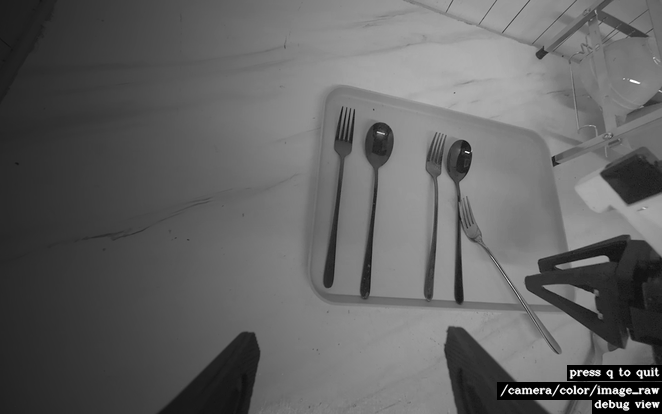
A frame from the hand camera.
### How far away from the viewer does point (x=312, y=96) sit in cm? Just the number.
31.7

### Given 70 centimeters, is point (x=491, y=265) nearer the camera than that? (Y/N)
Y

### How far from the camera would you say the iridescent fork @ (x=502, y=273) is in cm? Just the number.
31.6

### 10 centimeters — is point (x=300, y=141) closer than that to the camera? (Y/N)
N

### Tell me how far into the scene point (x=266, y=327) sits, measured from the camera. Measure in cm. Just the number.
24.0

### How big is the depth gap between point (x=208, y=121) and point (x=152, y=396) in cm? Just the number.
6.8

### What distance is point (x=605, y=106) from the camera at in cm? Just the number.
35.1

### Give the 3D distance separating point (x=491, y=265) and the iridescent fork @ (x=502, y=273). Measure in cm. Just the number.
1.6

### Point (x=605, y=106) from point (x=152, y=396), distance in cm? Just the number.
66.6

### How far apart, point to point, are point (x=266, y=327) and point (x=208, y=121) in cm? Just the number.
23.1

